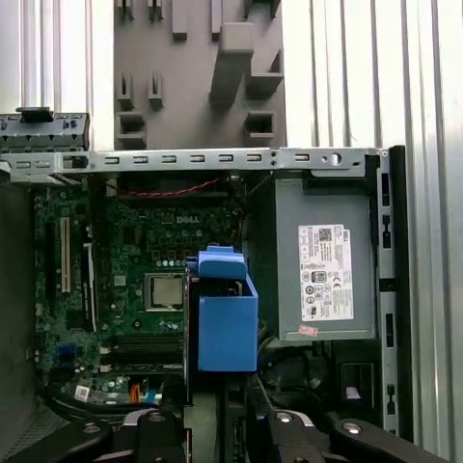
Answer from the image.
Determine the length of the grey power supply. Measure in cm.
12.0
Wider than 5 cm? I mean the grey power supply. (yes/no)
Yes.
How far from the camera would you say the disk is (cm)?
12.8
